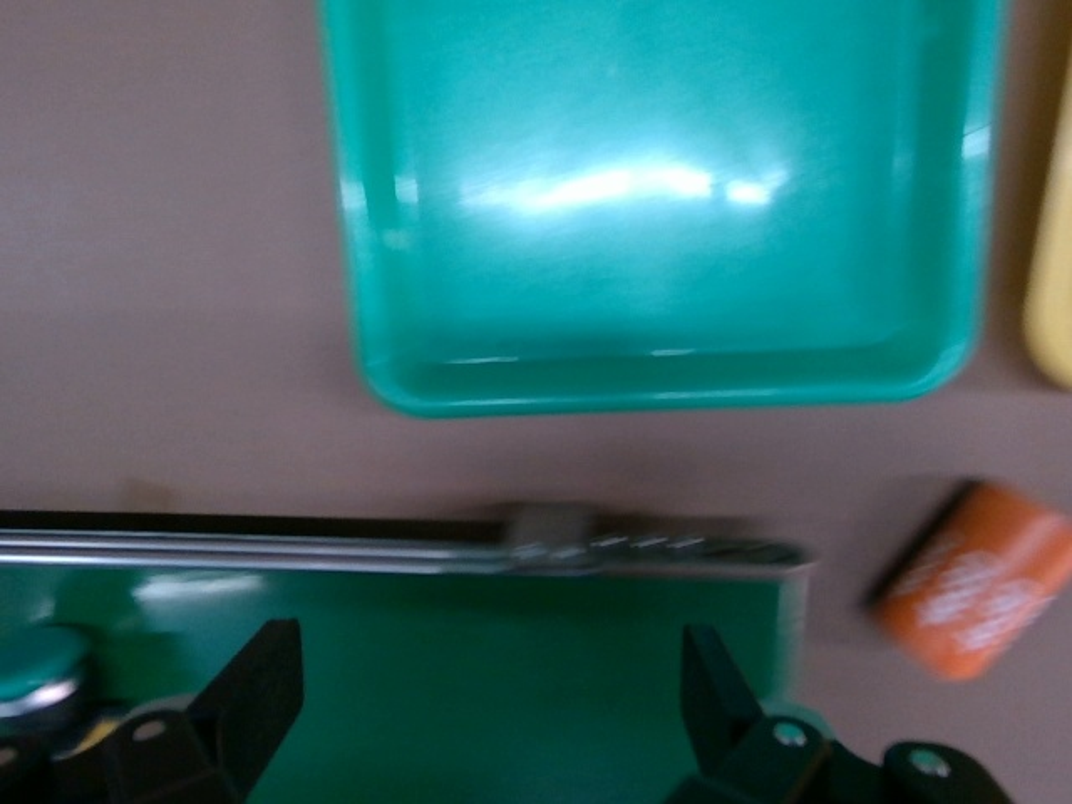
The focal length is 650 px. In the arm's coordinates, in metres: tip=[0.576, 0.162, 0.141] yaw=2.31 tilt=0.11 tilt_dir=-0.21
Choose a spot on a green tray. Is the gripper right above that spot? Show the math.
Green tray: pixel (612, 205)
Going straight down, the gripper lands at: (540, 477)
Offset right in the picture ≈ 0.033 m
Offset up in the picture ≈ 0.122 m
Picture right, in the arm's axes = (cos(yaw), sin(yaw)) = (cos(2.31), sin(2.31)) = (-0.674, 0.739)
Picture up, in the arm's axes = (-sin(yaw), cos(yaw)) = (-0.739, -0.674)
Move = offset right * picture right + offset up * picture up = 0.033 * (-0.674, 0.739) + 0.122 * (-0.739, -0.674) = (-0.112, -0.058) m
New position = tip + move = (0.576, 0.162) + (-0.112, -0.058) = (0.464, 0.104) m
Length of the move = sqrt((-0.112)^2 + (-0.058)^2) = 0.126 m
Lined up (within 0.02 m)? 0.126 >= 0.02, so no
